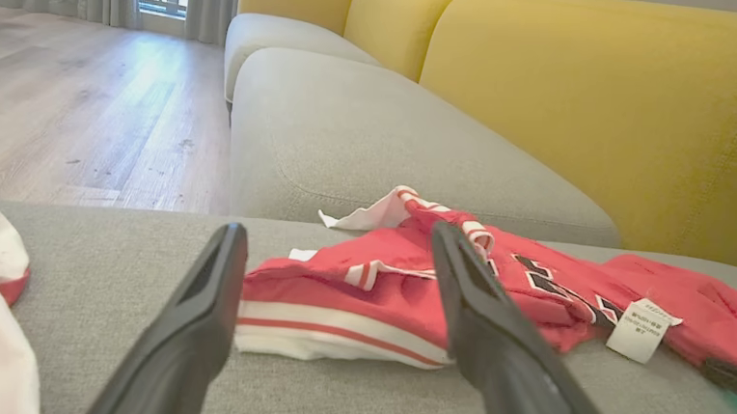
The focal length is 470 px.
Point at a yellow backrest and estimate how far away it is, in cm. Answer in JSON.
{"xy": [702, 113], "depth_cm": 66.7}
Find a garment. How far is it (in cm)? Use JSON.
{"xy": [338, 301], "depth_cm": 24.2}
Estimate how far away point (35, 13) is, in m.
3.00
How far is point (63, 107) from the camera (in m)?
1.59
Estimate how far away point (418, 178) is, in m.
0.65
